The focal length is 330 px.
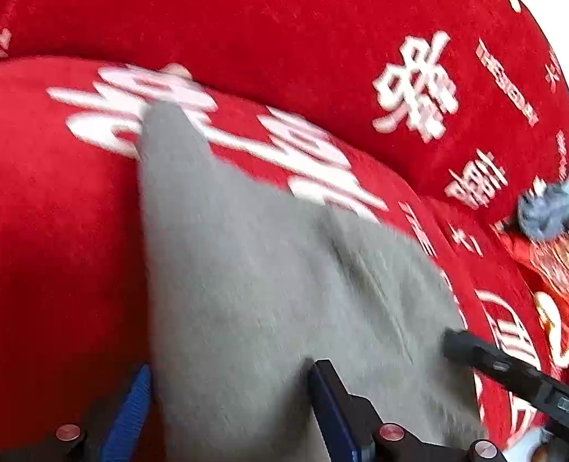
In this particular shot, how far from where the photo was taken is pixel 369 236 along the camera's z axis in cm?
22.8

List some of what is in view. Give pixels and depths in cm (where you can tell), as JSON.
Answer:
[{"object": "crumpled grey-blue garment", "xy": [550, 213]}, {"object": "red blanket", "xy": [11, 182], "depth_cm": 15.2}, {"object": "grey garment", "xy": [254, 263], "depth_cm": 14.7}]

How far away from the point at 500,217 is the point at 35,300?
3.264 ft

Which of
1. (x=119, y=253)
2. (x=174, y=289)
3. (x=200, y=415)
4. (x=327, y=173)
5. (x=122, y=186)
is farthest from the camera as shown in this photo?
(x=327, y=173)

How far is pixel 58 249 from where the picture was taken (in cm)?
14.4

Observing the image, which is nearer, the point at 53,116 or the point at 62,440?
the point at 62,440

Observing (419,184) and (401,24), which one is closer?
(401,24)

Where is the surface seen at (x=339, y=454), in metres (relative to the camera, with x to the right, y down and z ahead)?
(0.017, 0.060, 0.076)

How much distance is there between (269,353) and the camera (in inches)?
4.70

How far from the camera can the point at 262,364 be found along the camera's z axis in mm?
115

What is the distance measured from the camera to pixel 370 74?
43.1 centimetres

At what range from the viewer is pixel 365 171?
479 mm

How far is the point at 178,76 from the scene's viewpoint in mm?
381

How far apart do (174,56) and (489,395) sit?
547 millimetres

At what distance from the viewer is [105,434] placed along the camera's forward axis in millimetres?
62

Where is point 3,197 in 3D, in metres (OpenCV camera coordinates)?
(-0.158, -0.026, 0.142)

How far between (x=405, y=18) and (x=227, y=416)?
0.522 metres

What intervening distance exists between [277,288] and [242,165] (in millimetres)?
169
